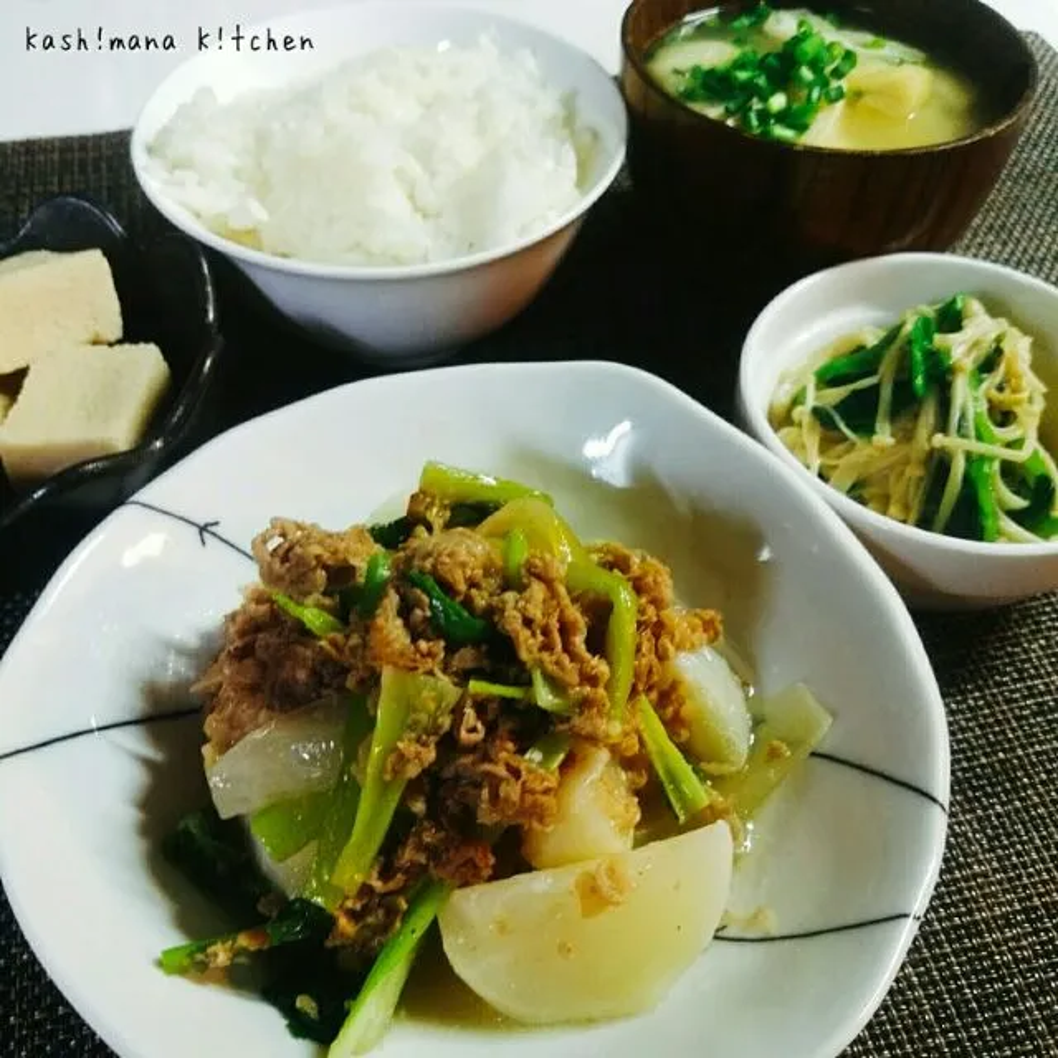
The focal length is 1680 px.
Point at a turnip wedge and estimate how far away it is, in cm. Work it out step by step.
Pixel: (590, 931)
Opposite edges: (455, 971), (729, 885)
Size in pixels = √((729 − 455)² + (971 − 885)²) = 287 px
Actual size ≈ 5.6 cm
Depth = focal length × actual size ÷ size in pixels = 1680 × 5.6 ÷ 287 = 32.8 cm
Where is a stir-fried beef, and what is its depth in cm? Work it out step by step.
Pixel: (478, 726)
Opposite edges: (220, 652), (681, 726)
Size in pixels = √((681 − 220)² + (726 − 652)²) = 467 px
Actual size ≈ 9.5 cm
Depth = focal length × actual size ÷ size in pixels = 1680 × 9.5 ÷ 467 = 34.2 cm
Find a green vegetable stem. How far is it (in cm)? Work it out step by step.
Pixel: (379, 791)
Opposite edges: (344, 891), (424, 675)
Size in pixels = √((424 − 344)² + (891 − 675)²) = 230 px
Actual size ≈ 4.6 cm
Depth = focal length × actual size ÷ size in pixels = 1680 × 4.6 ÷ 230 = 33.6 cm
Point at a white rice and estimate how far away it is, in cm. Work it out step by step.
Pixel: (381, 159)
Opposite edges: (152, 172), (589, 142)
Size in pixels = √((589 − 152)² + (172 − 142)²) = 438 px
Actual size ≈ 12.5 cm
Depth = focal length × actual size ÷ size in pixels = 1680 × 12.5 ÷ 438 = 47.9 cm
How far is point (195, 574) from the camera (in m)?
0.39
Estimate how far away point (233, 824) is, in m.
0.36
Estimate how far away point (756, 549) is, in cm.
40.1
